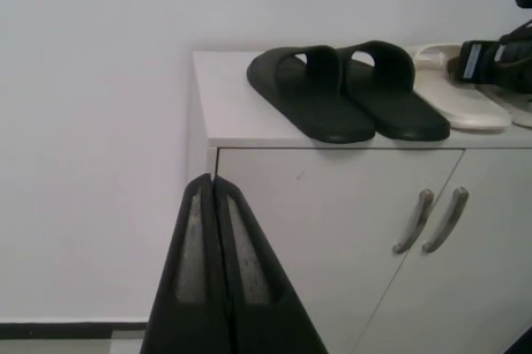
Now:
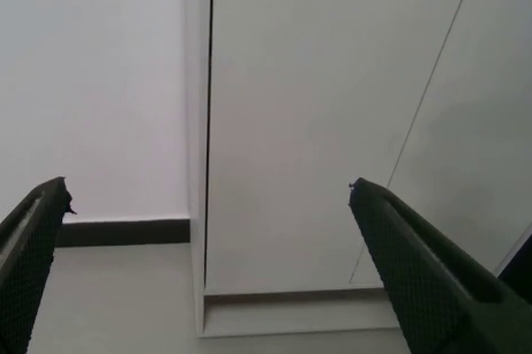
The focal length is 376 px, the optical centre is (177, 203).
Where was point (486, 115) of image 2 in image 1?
[420, 333]
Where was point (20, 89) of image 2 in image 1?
[40, 231]
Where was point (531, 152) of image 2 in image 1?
[455, 350]
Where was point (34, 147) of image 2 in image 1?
[48, 270]
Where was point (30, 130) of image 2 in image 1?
[46, 259]
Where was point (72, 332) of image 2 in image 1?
out of view
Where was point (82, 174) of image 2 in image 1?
[89, 289]
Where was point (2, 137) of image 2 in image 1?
[21, 263]
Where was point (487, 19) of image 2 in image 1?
[420, 288]
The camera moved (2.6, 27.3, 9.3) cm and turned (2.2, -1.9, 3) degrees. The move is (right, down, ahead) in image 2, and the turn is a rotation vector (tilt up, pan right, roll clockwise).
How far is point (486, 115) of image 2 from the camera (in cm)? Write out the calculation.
Same point in image 1: (420, 333)
Lens distortion: too large to triangulate
Estimated depth ≈ 39.5 cm
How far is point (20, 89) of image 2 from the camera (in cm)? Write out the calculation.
Same point in image 1: (40, 231)
Lens distortion: small
Corrected for the turn = (40, 231) rotated by (-2.2, 1.9, -3) degrees = (55, 252)
Shift in y = 252 - 89 = 163 px
Pixels from centre = 252 - 203 = 49 px
Depth = (focal length * move down - pixels from centre * move ahead) / shift = (376 * 27.3 - 49 * 9.3) / 163 = (10264.8 - 455.7) / 163 = 9809.1 / 163 = 60.2 cm
